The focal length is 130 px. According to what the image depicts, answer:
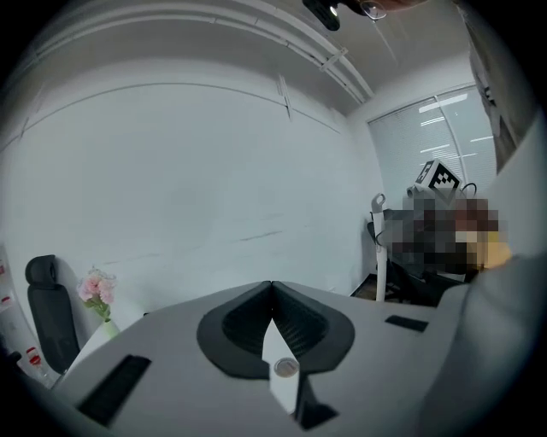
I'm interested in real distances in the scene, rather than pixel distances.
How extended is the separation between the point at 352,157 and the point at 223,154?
1683 mm

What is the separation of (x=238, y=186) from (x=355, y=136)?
2.038 m

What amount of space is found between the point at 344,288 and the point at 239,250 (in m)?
1.287

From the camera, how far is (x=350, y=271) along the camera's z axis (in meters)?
1.320

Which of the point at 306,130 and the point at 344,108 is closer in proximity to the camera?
the point at 306,130

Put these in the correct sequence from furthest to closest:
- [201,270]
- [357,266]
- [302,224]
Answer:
[357,266]
[302,224]
[201,270]

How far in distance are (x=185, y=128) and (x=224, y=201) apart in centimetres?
48.9

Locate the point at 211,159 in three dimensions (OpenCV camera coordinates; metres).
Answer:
(-0.332, -0.327, 0.637)

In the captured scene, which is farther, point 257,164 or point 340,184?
point 340,184

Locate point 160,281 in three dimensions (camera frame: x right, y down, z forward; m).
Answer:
(-0.541, 0.307, 0.473)

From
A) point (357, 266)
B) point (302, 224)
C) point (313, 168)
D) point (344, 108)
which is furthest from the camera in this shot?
point (344, 108)

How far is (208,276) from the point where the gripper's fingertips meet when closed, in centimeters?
64.4

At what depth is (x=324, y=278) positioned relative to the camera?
3.474 feet

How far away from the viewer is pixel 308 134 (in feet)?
3.480

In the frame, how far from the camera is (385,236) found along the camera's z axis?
0.190 m

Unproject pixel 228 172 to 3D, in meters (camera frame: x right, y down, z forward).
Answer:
(-0.244, -0.257, 0.685)

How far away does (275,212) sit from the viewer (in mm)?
827

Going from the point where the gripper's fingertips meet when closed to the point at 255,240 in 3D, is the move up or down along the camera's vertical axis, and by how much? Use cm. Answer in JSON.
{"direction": "down", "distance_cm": 7.6}

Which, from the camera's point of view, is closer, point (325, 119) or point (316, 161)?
point (316, 161)

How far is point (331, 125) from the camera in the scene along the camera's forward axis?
1.314m

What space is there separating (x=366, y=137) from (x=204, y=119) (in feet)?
6.823

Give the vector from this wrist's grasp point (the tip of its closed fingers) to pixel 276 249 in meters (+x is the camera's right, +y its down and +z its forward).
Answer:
(0.021, 0.150, 0.707)

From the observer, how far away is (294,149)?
3.122 feet

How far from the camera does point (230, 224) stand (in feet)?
2.224

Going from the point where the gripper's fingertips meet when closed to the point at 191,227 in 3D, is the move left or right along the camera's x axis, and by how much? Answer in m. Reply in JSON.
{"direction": "left", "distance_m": 0.402}

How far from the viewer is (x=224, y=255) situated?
65.0cm

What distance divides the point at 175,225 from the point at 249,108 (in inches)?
36.07
